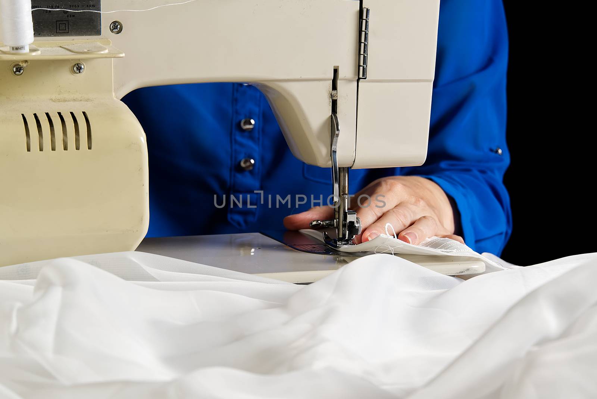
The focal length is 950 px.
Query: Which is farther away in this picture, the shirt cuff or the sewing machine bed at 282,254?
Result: the shirt cuff
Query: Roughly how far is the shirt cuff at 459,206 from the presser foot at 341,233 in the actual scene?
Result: 0.168 meters
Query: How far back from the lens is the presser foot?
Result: 0.755 meters
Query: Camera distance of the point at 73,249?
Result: 0.655 meters
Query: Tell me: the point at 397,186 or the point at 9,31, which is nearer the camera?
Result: the point at 9,31
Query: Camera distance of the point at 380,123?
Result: 0.751 meters
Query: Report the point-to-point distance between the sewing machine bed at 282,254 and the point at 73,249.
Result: 0.162 meters
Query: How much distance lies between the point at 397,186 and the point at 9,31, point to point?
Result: 0.362 meters
